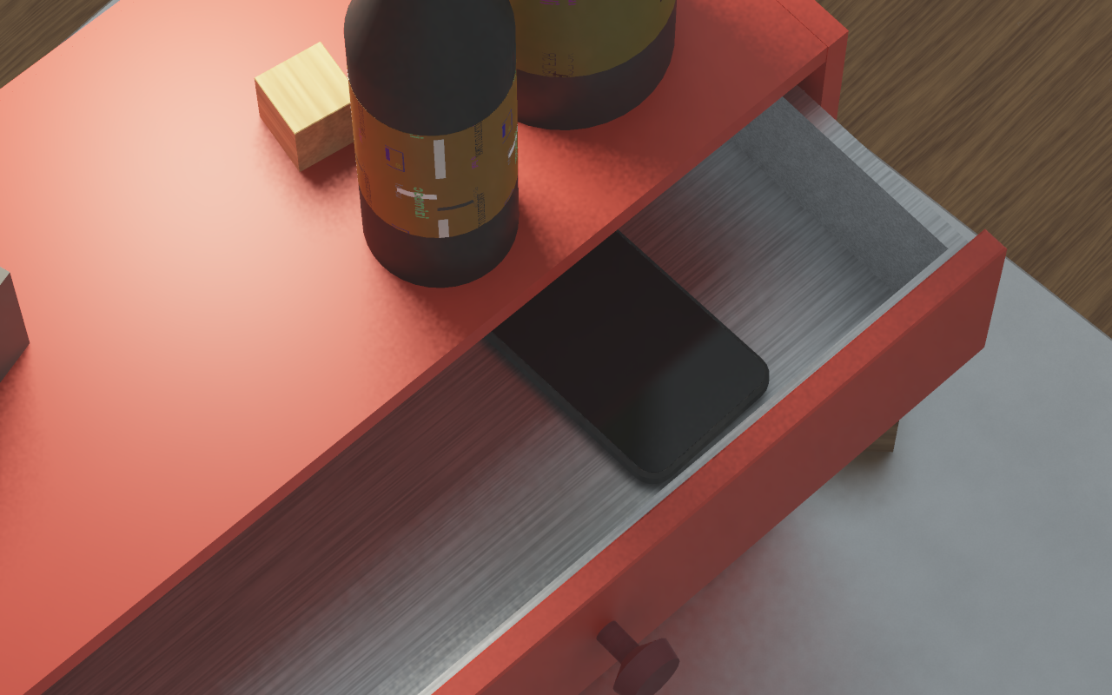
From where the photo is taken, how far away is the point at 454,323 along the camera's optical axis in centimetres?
139.0

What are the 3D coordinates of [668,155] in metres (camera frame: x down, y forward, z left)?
(-0.074, 1.423, -0.043)

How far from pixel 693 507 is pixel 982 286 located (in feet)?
0.508

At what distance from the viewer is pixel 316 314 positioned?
4.568 feet

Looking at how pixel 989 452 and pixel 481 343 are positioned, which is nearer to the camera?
pixel 481 343

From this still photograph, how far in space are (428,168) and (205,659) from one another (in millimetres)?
238

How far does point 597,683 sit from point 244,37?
45.0 cm

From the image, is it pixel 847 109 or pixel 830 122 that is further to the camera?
pixel 847 109

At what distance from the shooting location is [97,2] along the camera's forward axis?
9.684 feet

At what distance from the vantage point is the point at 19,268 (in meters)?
1.401

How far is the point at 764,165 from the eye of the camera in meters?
1.527

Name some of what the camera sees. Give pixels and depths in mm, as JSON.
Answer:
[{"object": "cube", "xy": [307, 106], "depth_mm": 1399}]

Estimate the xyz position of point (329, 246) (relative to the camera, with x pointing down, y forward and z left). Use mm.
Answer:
(-39, 1405, 86)

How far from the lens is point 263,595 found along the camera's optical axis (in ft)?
4.744

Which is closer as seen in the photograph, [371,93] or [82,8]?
[371,93]

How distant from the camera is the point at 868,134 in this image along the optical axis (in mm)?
2897

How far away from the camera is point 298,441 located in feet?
4.489
